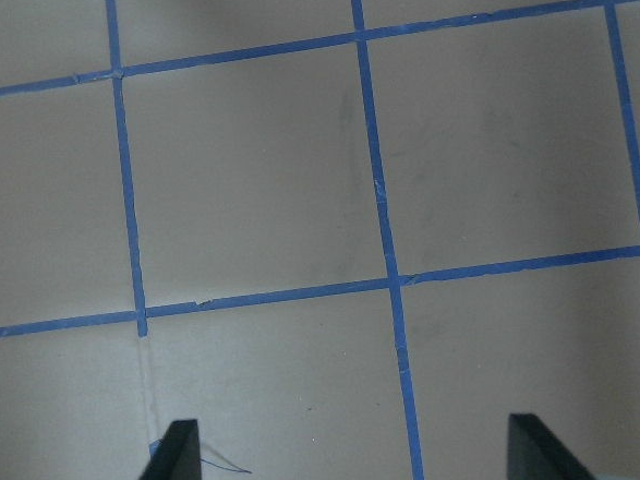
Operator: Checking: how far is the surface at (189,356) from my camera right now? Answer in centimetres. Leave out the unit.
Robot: 48.5
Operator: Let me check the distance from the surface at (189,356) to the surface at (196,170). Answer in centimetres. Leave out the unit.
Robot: 17.9
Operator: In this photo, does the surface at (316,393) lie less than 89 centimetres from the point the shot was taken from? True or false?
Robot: true
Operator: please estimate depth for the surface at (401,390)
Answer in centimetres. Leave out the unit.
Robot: 47.6
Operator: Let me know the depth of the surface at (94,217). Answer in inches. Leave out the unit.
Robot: 19.5
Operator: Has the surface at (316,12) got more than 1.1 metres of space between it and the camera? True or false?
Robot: false
